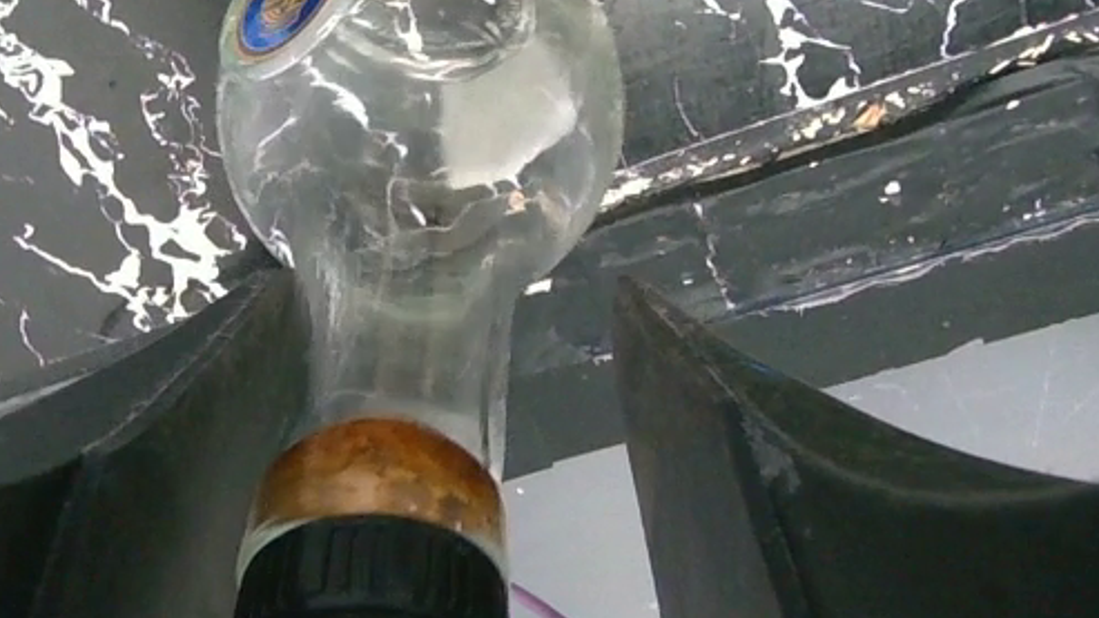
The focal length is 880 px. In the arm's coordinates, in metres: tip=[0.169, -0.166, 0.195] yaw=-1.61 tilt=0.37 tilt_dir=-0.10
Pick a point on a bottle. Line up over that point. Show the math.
Bottle: at (377, 34)
Where the gripper would land: (451, 294)
Gap right in the picture ~ -0.013 m
Gap up in the picture ~ 0.034 m
Picture right, in the arm's axes = (cos(yaw), sin(yaw)) = (cos(-1.61), sin(-1.61)) = (-0.039, -0.999)
Picture up, in the arm's axes = (-sin(yaw), cos(yaw)) = (0.999, -0.039)
Move = gap right * picture right + gap up * picture up = -0.013 * (-0.039, -0.999) + 0.034 * (0.999, -0.039) = (0.034, 0.012) m
Target = tip + move = (0.169, -0.166) + (0.034, 0.012) = (0.203, -0.154) m
Length of the move = sqrt(0.034**2 + 0.012**2) = 0.036 m
Already lined up (within 0.02 m)? 0.036 >= 0.02, so no
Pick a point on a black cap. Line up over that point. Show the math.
Black cap: at (368, 614)
Where the gripper would land: (451, 294)
Gap right in the picture ~ -0.010 m
Gap up in the picture ~ 0.004 m
Picture right, in the arm's axes = (cos(yaw), sin(yaw)) = (cos(-1.61), sin(-1.61)) = (-0.039, -0.999)
Picture up, in the arm's axes = (-sin(yaw), cos(yaw)) = (0.999, -0.039)
Move = gap right * picture right + gap up * picture up = -0.010 * (-0.039, -0.999) + 0.004 * (0.999, -0.039) = (0.004, 0.010) m
Target = tip + move = (0.169, -0.166) + (0.004, 0.010) = (0.173, -0.156) m
Length of the move = sqrt(0.004**2 + 0.010**2) = 0.011 m
Already lined up (within 0.02 m)? 0.011 < 0.02, so yes
